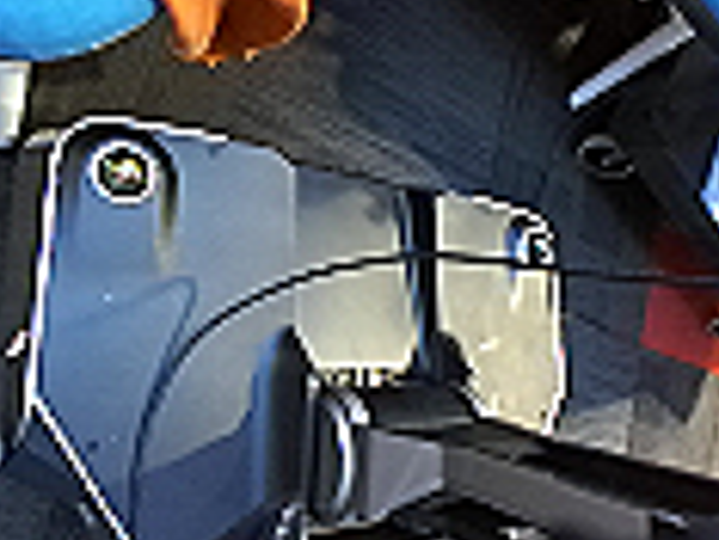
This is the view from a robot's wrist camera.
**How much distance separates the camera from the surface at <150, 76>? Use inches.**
30.9 inches

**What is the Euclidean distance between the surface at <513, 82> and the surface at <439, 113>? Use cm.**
22.9 centimetres

